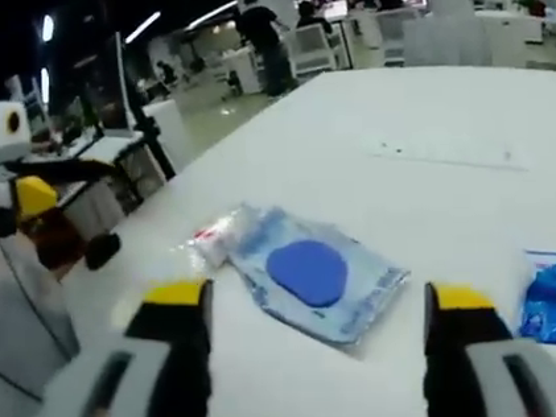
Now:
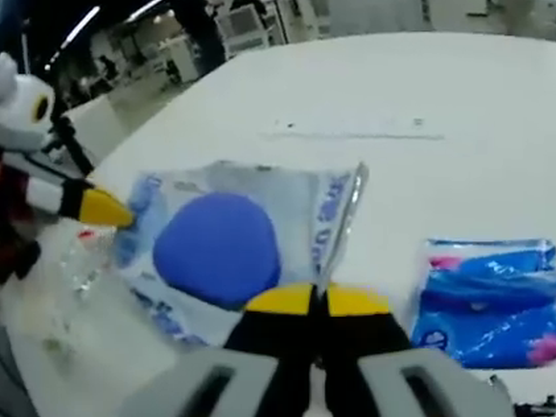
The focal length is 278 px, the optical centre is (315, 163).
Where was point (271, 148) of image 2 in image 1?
[383, 169]
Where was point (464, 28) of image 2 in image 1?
[524, 58]
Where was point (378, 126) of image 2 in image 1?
[475, 156]
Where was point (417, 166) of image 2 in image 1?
[511, 193]
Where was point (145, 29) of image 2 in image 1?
[206, 38]
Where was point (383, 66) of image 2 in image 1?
[468, 100]
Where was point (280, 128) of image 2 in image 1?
[387, 151]
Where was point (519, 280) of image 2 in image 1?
out of view
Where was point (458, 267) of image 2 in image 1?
[546, 270]
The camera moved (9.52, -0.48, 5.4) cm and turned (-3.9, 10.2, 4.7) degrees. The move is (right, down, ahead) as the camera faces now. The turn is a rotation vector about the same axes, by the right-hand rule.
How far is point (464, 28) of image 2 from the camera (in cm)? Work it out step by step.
Match in image 1: (524, 58)
Lens distortion: too large to triangulate
Depth by eye ≈ 230.9 cm
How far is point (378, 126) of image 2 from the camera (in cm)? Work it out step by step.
Match in image 1: (475, 156)
Lens distortion: too large to triangulate
Depth by eye ≈ 38.7 cm
